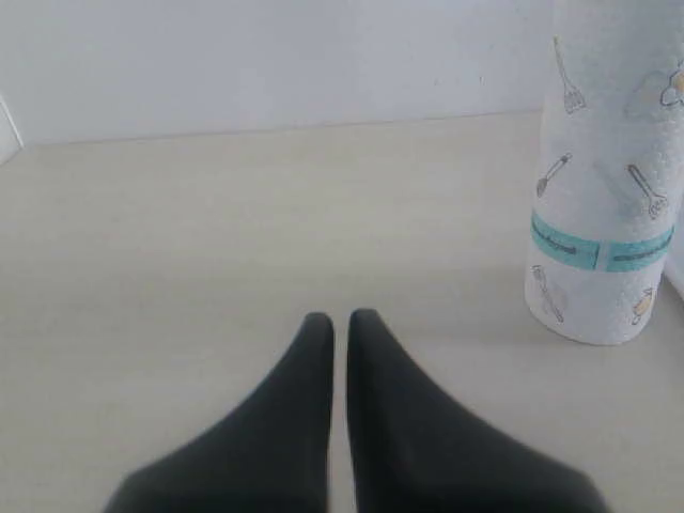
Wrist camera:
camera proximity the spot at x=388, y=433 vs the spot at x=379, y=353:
spot at x=388, y=433
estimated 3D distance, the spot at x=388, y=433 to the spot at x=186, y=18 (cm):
62.2
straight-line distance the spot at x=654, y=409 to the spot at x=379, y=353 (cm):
27.4
